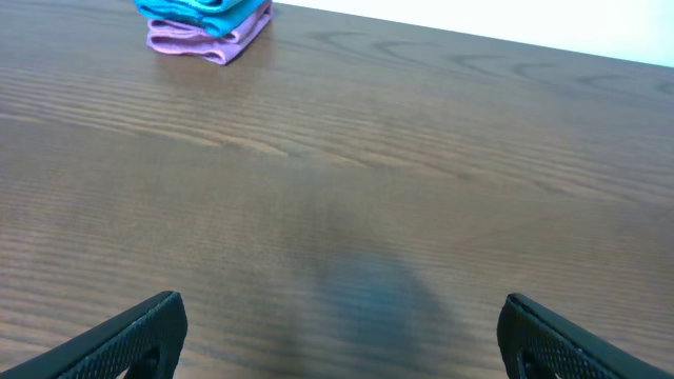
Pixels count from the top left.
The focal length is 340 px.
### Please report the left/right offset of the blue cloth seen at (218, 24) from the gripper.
135 millimetres to the left

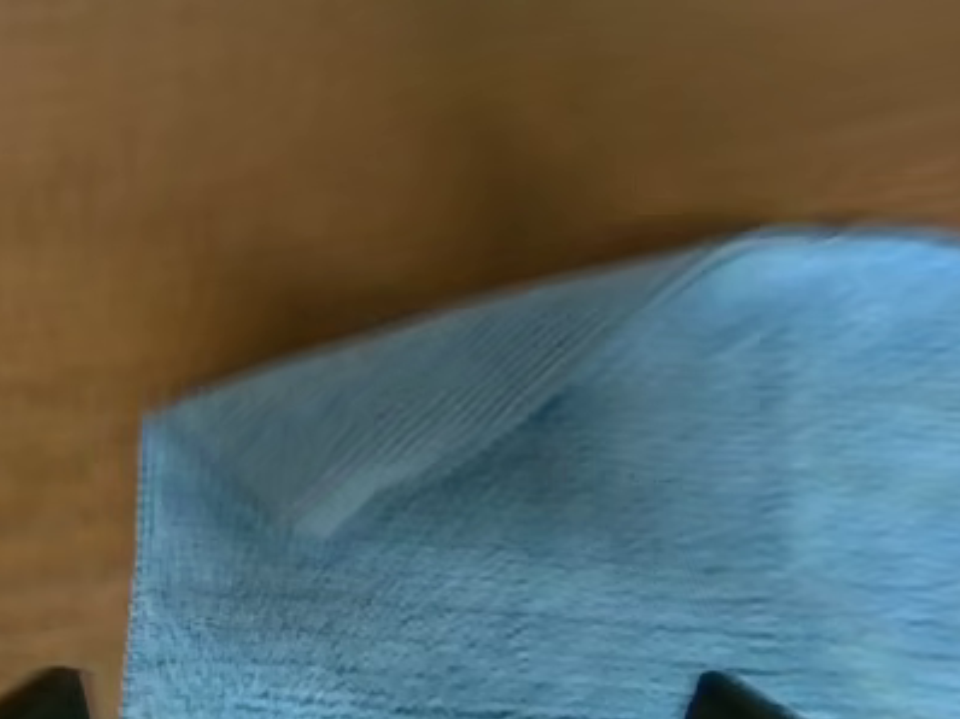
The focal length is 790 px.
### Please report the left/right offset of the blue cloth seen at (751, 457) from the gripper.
87 millimetres to the right

